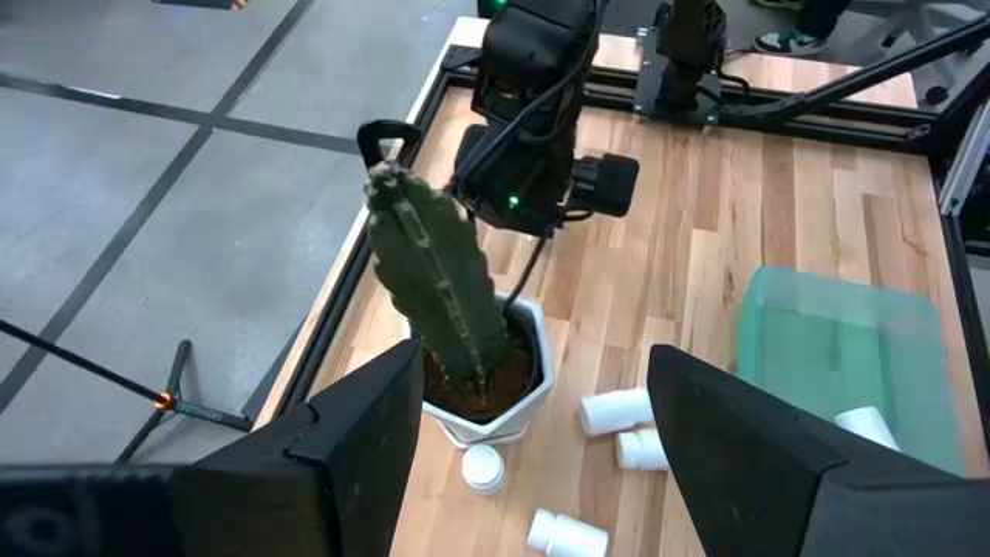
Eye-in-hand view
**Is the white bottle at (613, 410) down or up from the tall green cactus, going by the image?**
down

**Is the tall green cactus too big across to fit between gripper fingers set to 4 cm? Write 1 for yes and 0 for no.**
1

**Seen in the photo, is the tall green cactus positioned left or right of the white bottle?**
left

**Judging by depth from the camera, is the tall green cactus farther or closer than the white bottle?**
closer

